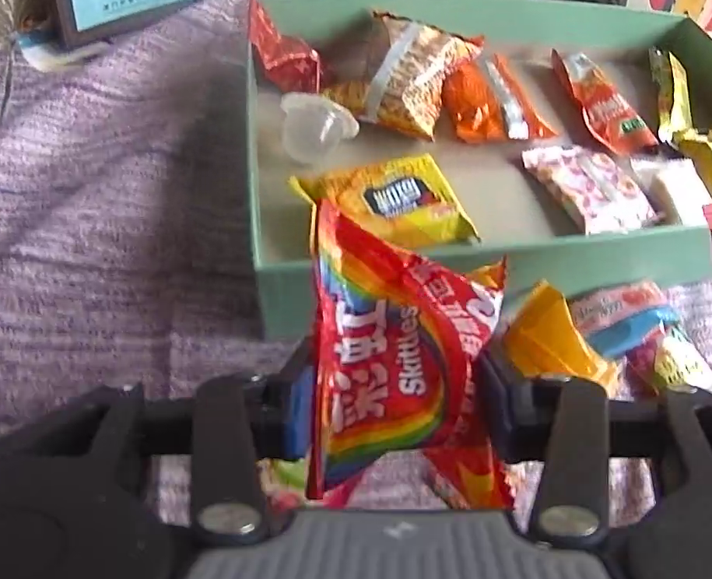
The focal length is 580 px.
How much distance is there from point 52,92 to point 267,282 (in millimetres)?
240

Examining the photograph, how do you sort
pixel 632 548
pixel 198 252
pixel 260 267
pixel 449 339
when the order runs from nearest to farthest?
pixel 632 548
pixel 449 339
pixel 260 267
pixel 198 252

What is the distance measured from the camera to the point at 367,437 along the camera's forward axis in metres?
0.13

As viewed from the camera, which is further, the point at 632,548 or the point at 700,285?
the point at 700,285

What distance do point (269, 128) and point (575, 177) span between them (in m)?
0.20

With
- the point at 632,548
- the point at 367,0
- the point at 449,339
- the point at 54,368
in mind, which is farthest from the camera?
the point at 367,0

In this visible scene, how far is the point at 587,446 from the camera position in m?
0.08

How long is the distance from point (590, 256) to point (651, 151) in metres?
0.17

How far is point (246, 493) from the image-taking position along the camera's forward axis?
70 millimetres

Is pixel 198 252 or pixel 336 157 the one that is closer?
pixel 198 252

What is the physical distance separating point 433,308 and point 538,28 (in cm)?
36.0

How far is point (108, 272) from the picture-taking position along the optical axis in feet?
0.94

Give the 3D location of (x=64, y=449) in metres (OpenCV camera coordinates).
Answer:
(-0.047, 0.027, 0.083)

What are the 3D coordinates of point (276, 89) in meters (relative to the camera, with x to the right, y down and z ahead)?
(-0.056, -0.137, 0.382)

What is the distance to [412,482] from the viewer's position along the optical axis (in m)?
0.24

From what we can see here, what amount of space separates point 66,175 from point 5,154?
4.6 cm

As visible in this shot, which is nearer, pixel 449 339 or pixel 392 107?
pixel 449 339

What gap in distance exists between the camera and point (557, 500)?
0.07 m

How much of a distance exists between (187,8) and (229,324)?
286 mm

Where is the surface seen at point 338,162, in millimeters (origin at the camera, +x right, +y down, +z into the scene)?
(-11, -77, 346)

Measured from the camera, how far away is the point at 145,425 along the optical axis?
9.2 cm

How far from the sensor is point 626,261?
26.9 centimetres

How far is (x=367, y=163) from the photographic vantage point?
0.35 metres
